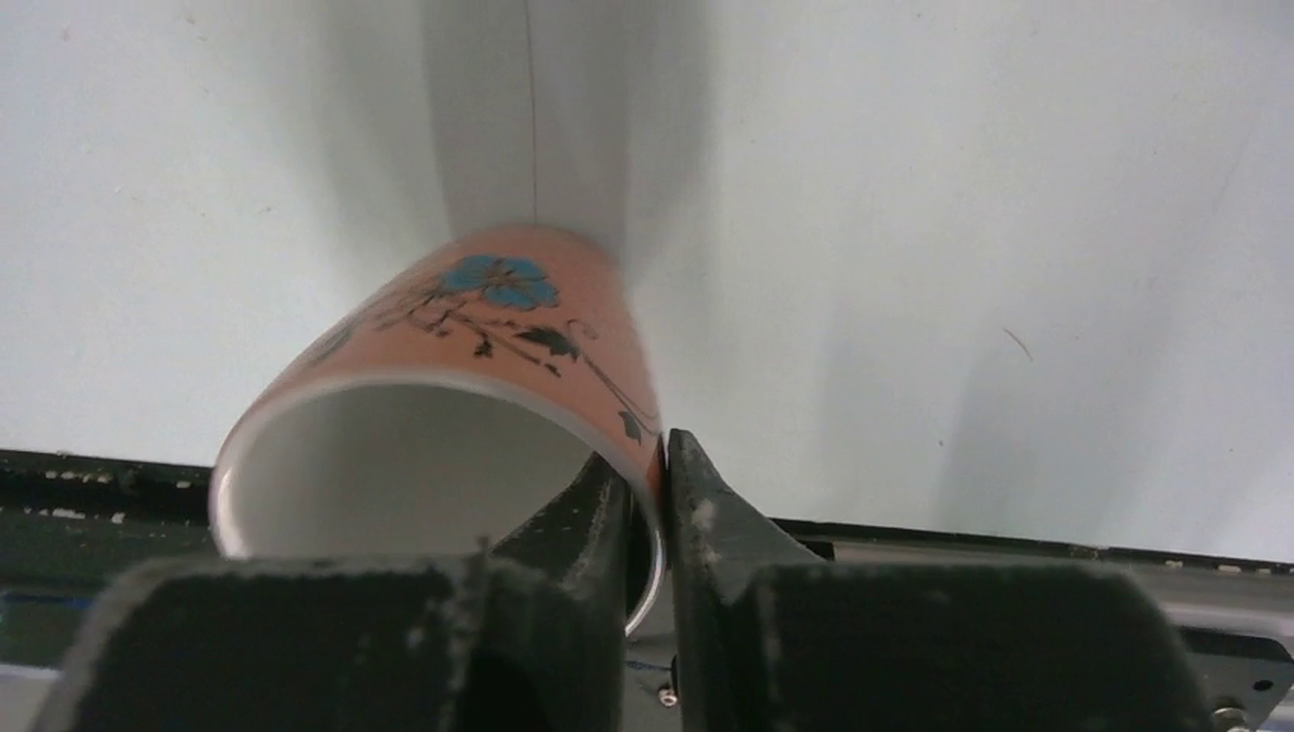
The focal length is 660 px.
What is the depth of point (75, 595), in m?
0.318
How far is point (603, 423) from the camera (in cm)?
11.0
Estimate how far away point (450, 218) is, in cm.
19.7
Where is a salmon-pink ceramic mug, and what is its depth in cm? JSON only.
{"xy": [424, 427], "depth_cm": 15.7}
